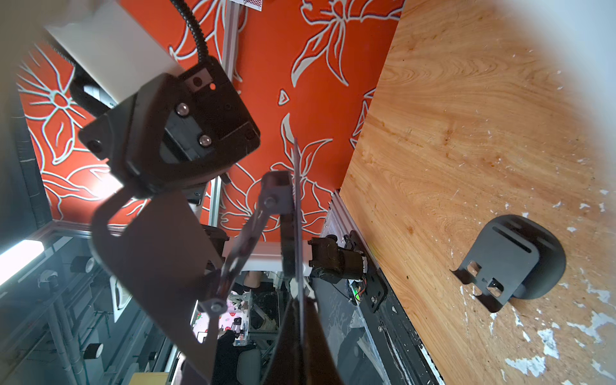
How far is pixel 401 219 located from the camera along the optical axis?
18.63 inches

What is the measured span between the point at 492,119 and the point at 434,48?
10.73 inches

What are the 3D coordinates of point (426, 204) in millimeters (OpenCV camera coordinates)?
(243, 31, 420)

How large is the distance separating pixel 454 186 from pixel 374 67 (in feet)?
1.421

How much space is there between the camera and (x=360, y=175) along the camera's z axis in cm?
69.3

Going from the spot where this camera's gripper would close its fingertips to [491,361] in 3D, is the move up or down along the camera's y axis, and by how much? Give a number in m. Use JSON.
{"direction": "down", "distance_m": 0.145}

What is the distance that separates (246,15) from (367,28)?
330 millimetres

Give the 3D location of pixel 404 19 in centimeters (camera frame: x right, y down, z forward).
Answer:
(30.8, -47.1, 64.6)

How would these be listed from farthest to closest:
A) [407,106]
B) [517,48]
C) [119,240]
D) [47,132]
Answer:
[47,132], [407,106], [517,48], [119,240]

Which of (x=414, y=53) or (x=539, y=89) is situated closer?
(x=539, y=89)

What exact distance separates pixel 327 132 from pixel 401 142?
249mm

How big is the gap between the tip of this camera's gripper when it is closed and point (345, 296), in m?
0.554

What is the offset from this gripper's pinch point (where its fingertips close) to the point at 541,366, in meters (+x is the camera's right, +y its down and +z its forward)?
(0.247, 0.121, 0.127)

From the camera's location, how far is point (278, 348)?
6.8cm

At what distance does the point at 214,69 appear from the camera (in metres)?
0.142

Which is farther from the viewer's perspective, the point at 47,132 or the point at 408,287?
the point at 47,132

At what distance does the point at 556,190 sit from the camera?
0.249 m

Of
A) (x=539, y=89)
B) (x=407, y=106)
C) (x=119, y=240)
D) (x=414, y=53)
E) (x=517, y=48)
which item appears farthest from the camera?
(x=414, y=53)

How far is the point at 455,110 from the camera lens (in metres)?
0.413

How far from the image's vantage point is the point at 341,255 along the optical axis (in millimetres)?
542

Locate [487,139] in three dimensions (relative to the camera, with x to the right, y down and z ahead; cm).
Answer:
(29.5, -7.2, 34.1)

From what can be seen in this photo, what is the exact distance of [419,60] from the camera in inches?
22.03

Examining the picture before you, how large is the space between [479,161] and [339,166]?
17.62 inches

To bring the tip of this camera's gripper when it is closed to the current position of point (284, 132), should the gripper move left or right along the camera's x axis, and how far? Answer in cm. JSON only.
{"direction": "left", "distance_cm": 5.7}

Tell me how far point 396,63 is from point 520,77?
381mm

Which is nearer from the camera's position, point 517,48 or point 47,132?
point 517,48

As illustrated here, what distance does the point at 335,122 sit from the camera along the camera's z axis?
2.304 feet
